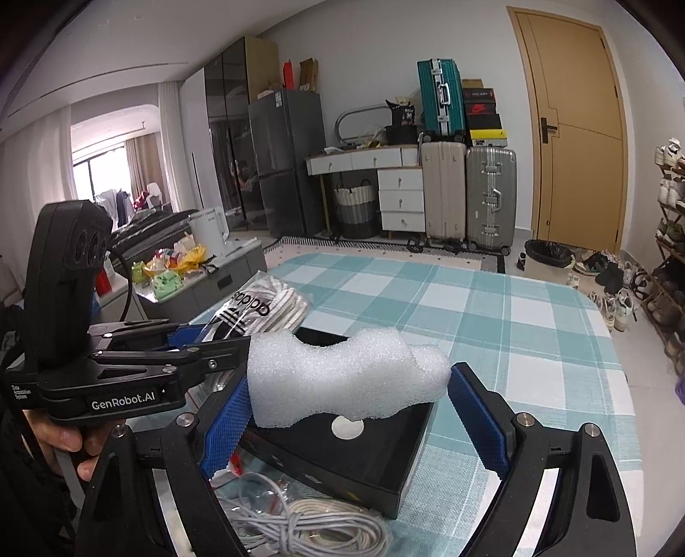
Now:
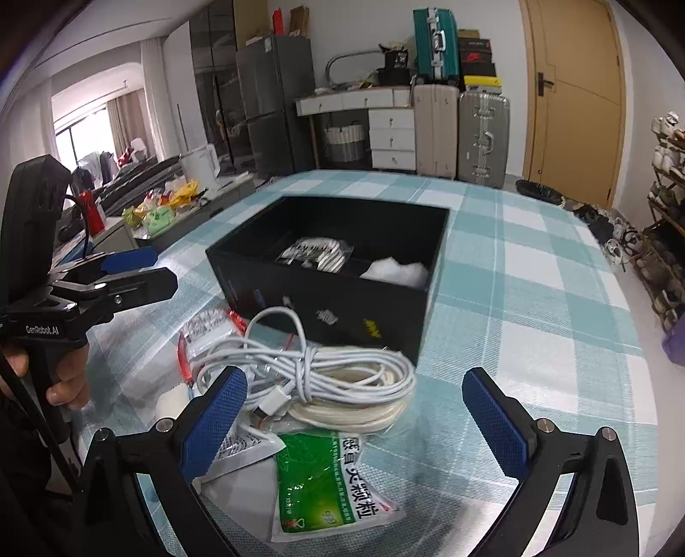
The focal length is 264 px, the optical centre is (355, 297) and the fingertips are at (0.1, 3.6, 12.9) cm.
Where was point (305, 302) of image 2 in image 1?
[292, 466]
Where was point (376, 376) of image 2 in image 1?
[353, 540]
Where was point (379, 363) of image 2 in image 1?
[356, 527]
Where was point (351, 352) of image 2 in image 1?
[332, 515]
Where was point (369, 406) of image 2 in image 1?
out of view
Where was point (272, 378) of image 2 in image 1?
[260, 537]
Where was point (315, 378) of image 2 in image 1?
[297, 542]
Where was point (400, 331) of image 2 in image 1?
[379, 501]
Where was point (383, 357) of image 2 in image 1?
[361, 521]
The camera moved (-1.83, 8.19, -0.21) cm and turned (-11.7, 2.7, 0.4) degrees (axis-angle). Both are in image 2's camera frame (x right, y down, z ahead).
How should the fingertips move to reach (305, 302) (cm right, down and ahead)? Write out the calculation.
Same point in image 1: (292, 466)
Lens distortion: too large to triangulate
Depth: about 17.4 cm
Right of the camera = (x - centre x) * depth / focal length = (305 - 355) * 17.4 / 264 = -3.3 cm
Down from the camera = (y - centre y) * depth / focal length = (302 - 297) * 17.4 / 264 = 0.3 cm
Offset = (right, down, depth) - fingertips = (-3.3, 0.3, 17.4) - (0.1, 3.6, 12.9) = (-3.4, -3.3, 4.5) cm
Is that point where the fingertips would close? no
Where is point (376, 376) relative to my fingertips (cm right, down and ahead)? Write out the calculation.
Same point in image 1: (353, 540)
Lens distortion: too large to triangulate
Depth: about 14.1 cm
Right of the camera: about 1.2 cm
Down from the camera: about 4.4 cm
Offset = (right, down, depth) - fingertips = (1.2, 4.4, 14.1) - (0.1, 3.6, 12.9) = (1.1, 0.8, 1.2) cm
Is that point where the fingertips would close? maybe
